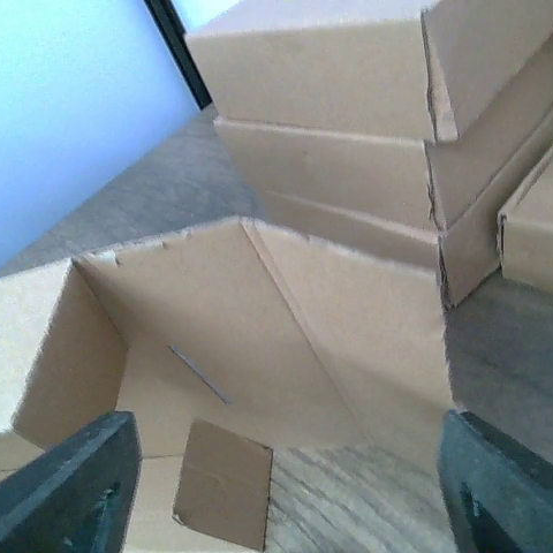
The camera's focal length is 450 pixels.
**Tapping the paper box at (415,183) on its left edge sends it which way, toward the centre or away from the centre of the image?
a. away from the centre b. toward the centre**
a. away from the centre

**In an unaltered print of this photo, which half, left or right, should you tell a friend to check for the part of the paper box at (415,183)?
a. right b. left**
a. right

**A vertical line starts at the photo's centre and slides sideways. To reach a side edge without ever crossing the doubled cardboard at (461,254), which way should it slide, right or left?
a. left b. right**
a. left

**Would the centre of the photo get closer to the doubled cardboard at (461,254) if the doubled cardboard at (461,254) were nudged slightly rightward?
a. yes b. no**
b. no

